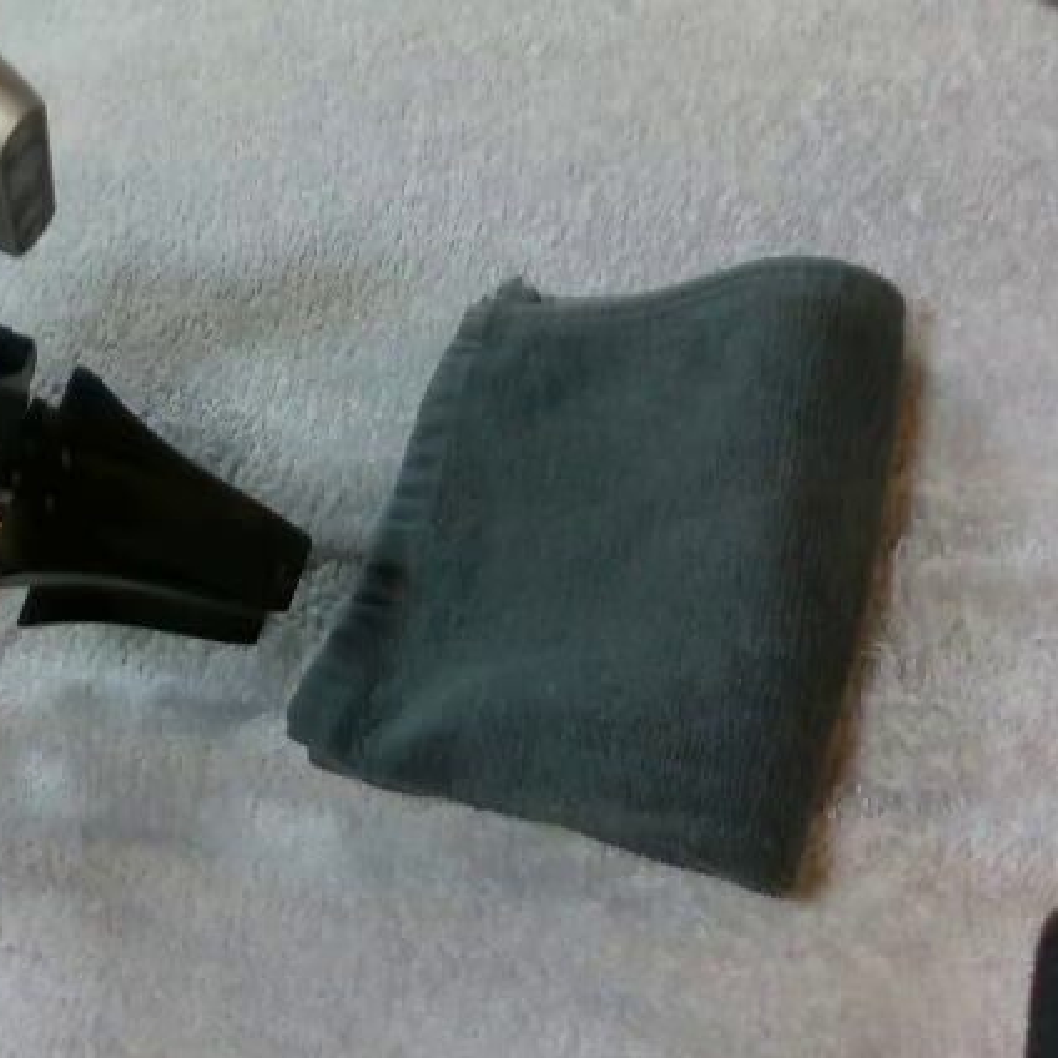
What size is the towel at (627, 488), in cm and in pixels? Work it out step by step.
True size ≈ 14.5 cm
Edges: (537, 818), (684, 284)
Size in the image = √((684 − 537)² + (818 − 284)²) = 554 px
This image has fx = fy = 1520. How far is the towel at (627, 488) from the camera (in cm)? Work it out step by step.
Distance = focal length × true size / size in the image = 1520 × 14.5 / 554 = 39.8 cm
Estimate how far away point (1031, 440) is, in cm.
34.7
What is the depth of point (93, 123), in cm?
54.5
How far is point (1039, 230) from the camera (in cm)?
36.3
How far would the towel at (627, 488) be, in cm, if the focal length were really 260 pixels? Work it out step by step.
Distance = focal length × true size / size in the image = 260 × 14.5 / 554 = 6.8 cm
